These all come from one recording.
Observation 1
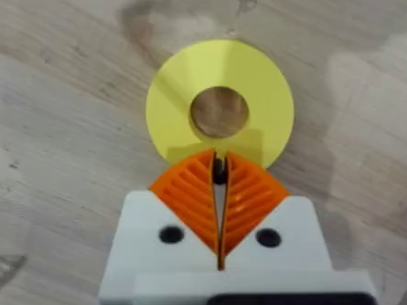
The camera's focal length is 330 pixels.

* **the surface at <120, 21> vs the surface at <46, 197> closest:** the surface at <120, 21>
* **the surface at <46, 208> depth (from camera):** 25.2 centimeters
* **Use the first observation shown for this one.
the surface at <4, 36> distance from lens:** 20.9 centimeters
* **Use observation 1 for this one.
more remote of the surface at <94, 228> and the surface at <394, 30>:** the surface at <94, 228>
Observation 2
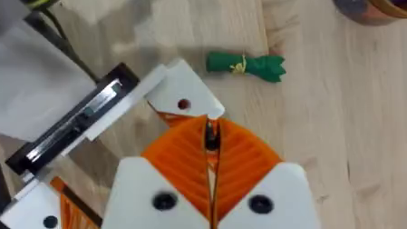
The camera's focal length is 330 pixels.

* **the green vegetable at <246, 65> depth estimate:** 40.8 centimeters
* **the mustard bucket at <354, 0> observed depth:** 38.3 centimeters
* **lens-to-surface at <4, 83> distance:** 16.1 centimeters
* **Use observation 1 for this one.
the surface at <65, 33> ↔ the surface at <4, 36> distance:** 3.9 centimeters
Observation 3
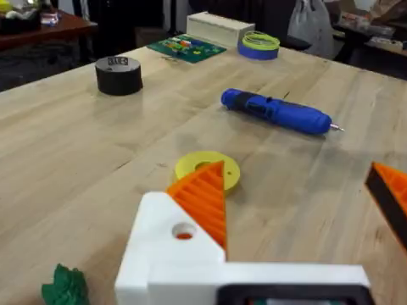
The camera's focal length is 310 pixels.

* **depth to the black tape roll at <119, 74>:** 59.1 centimeters
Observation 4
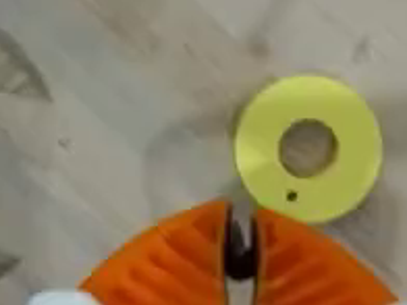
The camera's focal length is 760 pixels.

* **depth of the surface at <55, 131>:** 47.5 centimeters
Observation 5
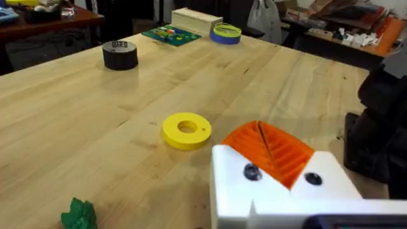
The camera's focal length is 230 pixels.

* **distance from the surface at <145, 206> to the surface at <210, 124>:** 21.0 centimeters
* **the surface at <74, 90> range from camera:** 49.9 centimeters
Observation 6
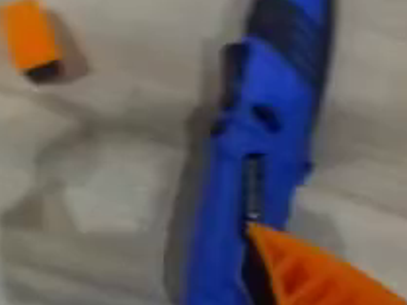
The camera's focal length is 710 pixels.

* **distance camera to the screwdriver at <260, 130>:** 37.3 centimeters
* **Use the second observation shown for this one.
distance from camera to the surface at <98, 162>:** 42.6 centimeters
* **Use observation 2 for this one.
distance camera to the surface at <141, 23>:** 40.3 centimeters
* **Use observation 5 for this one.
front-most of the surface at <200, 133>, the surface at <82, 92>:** the surface at <200, 133>
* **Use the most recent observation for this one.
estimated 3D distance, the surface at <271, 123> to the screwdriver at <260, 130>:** 0.8 centimeters
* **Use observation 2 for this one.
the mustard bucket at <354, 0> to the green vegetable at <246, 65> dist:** 14.4 centimeters
